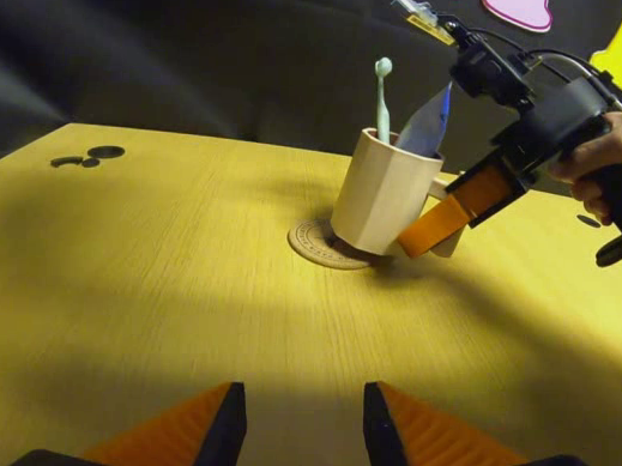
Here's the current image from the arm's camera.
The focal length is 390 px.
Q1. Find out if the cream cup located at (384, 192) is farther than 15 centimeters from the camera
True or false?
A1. True

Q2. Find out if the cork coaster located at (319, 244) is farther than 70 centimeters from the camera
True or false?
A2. False

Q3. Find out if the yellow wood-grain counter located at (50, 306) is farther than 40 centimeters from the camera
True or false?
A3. False

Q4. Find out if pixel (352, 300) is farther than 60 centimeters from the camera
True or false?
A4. False

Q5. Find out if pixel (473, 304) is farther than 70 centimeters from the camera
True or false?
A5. False

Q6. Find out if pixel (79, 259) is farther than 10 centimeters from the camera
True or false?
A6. True

